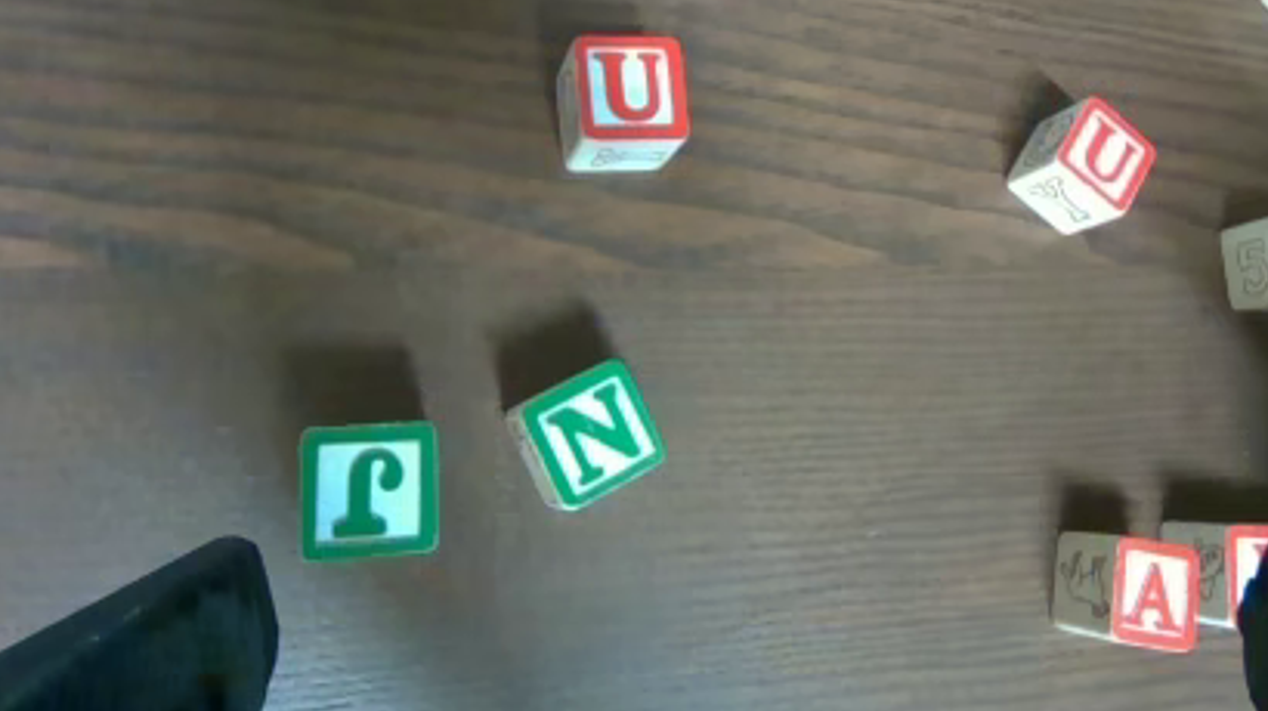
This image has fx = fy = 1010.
Query: If you stuck a marker halfway between the red-edged block at (1158, 570) and the green block at (589, 431), which side of the marker would the green block at (589, 431) be on, left or right?
Result: left
Query: Pushing the red-edged block at (1158, 570) from its right side in the image, would it travel toward the edge or the middle of the photo?
Result: the middle
